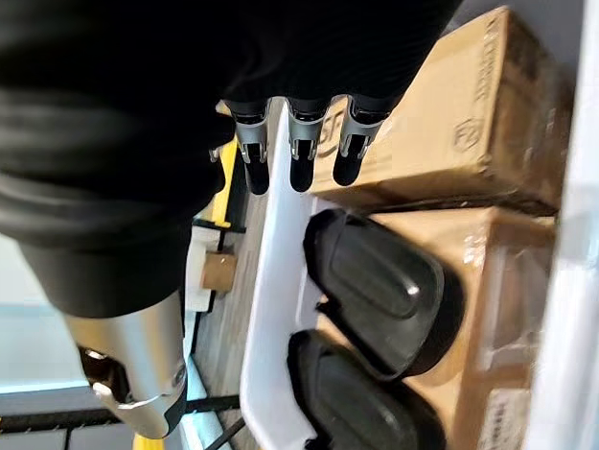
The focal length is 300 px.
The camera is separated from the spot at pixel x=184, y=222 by 6.5 cm.
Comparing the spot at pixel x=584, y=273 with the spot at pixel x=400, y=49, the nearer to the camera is the spot at pixel x=400, y=49.
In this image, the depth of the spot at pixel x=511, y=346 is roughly 24.6 cm.
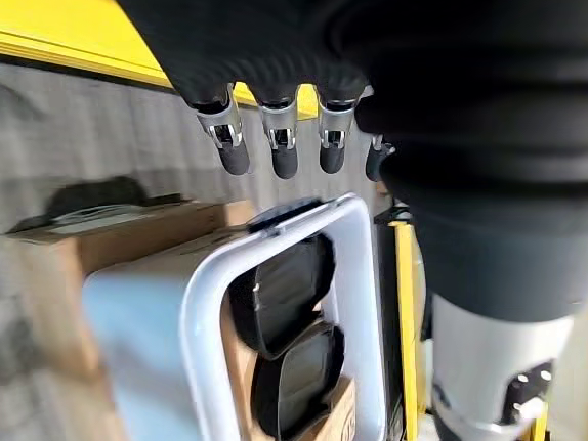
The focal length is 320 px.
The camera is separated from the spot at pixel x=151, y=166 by 60.5 cm.
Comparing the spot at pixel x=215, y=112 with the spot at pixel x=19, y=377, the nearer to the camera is the spot at pixel x=215, y=112.
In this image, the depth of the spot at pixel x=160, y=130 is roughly 62.1 cm.
